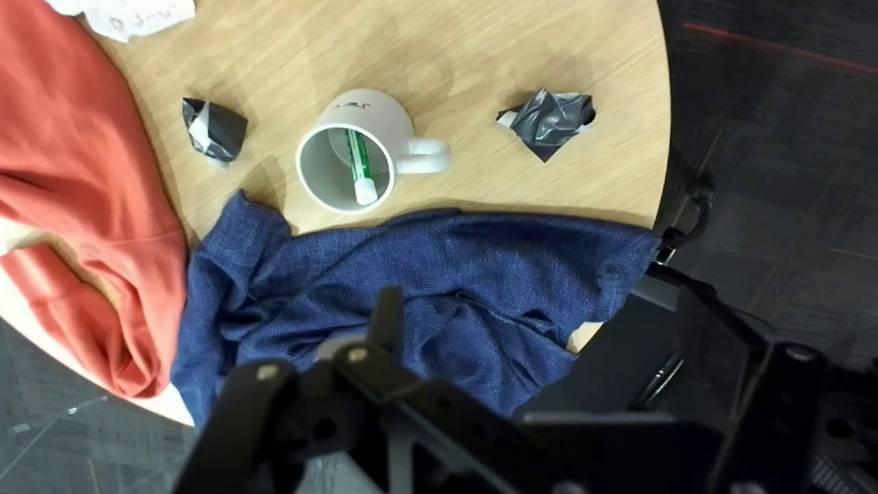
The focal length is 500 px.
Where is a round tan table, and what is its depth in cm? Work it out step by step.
Pixel: (440, 55)
Edges: (144, 120), (670, 108)
Size in the image = √((670 - 144)² + (120 - 108)²) = 526 px
Physical size ≈ 55.5 cm
Distance from the camera = focal length × physical size / size in the image = 500 × 55.5 / 526 = 52.8 cm
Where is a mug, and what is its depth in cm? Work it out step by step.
Pixel: (382, 112)
Edges: (324, 206), (407, 114)
Size in the image = √((407 - 324)² + (206 - 114)²) = 124 px
Physical size ≈ 12.5 cm
Distance from the camera = focal length × physical size / size in the image = 500 × 12.5 / 124 = 50.4 cm
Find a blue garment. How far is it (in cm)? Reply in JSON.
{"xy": [446, 274], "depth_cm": 59.4}
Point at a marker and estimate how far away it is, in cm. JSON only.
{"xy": [359, 165], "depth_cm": 46.8}
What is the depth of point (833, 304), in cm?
155.6
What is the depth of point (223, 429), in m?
0.09
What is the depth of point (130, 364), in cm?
69.5
